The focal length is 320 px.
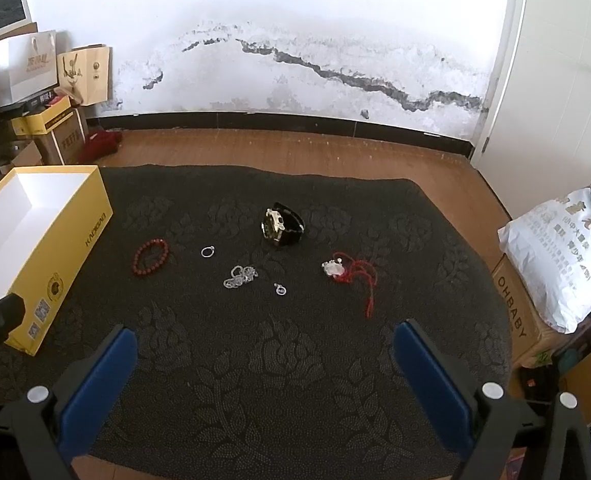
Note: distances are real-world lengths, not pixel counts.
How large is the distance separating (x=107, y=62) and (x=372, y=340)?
6.030 ft

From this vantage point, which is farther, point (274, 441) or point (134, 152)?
point (134, 152)

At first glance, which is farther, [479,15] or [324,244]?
[479,15]

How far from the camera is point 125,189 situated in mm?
567

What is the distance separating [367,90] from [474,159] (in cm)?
82.5

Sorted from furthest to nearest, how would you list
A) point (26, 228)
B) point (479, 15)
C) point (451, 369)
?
point (479, 15)
point (26, 228)
point (451, 369)

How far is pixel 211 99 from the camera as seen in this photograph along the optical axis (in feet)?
5.26

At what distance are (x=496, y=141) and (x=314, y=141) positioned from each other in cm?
110.2

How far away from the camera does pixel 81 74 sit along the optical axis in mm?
1233

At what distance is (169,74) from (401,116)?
1.36 metres

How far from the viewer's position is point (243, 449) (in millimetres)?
281

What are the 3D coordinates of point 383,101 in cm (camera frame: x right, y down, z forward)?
(51.8, -78.6, 162.2)

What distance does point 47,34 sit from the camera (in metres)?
0.94

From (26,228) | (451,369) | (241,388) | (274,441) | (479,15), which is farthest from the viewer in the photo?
(479,15)

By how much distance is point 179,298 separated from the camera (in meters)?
0.41

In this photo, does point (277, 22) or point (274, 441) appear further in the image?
point (277, 22)

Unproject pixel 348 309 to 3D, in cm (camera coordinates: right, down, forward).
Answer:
(7.5, 9.6, 42.7)

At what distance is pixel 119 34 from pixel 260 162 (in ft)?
3.66

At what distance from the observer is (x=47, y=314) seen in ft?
1.08

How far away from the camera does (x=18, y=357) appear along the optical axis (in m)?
0.29

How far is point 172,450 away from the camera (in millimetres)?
266

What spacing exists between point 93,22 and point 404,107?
1.87 meters

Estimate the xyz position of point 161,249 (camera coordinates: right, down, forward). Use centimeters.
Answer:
(-21.4, 1.5, 46.9)
